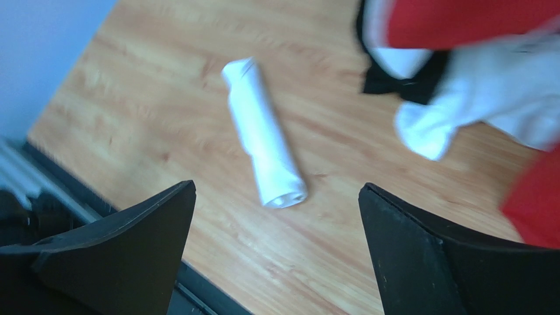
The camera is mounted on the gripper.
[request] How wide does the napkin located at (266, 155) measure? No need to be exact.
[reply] Roughly 7 centimetres
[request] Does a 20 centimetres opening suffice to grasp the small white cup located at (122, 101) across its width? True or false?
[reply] Not visible
